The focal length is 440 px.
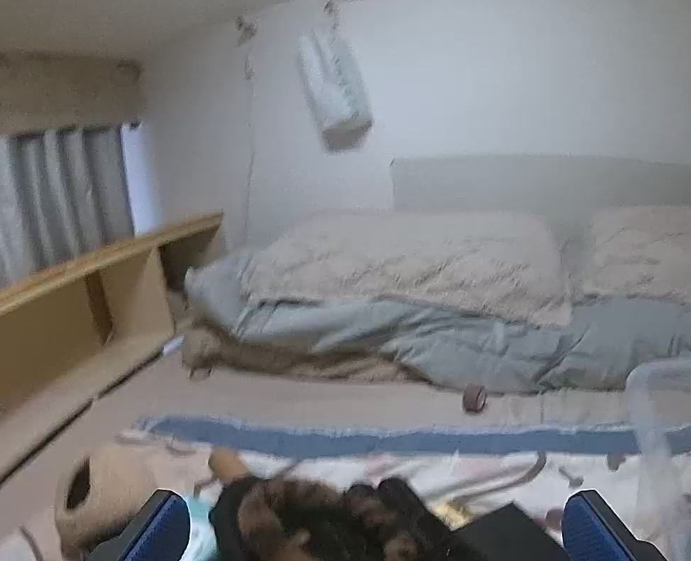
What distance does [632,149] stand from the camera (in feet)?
3.273

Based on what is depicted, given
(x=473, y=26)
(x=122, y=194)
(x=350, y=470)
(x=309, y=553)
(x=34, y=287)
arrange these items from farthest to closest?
1. (x=122, y=194)
2. (x=473, y=26)
3. (x=34, y=287)
4. (x=350, y=470)
5. (x=309, y=553)

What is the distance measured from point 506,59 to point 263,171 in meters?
0.783

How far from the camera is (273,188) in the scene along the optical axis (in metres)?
1.337

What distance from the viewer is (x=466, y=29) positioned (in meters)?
1.055

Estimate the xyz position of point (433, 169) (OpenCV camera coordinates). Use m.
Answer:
(0.236, -0.315, 1.181)

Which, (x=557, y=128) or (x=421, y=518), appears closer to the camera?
(x=421, y=518)

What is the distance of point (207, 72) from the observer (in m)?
1.293

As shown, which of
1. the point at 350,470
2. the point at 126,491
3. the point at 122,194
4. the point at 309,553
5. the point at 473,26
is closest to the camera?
the point at 309,553

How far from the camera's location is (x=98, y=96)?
1195 mm

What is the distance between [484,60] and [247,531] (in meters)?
1.205

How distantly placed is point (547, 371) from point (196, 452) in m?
0.604

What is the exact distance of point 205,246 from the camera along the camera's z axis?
1435 millimetres

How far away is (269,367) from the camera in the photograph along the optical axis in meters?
0.924

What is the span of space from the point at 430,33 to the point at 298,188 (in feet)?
1.976

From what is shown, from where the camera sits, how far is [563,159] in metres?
1.061

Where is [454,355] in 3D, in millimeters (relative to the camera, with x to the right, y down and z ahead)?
(194, 131, 759)

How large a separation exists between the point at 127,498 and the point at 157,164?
4.187 feet

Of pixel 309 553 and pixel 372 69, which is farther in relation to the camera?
pixel 372 69

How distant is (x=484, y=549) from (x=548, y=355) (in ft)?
1.462

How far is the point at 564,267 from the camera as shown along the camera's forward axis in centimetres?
79.6

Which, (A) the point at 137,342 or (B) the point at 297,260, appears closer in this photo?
(B) the point at 297,260

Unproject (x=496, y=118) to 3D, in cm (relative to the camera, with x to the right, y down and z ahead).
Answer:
(39.6, -45.9, 110.1)
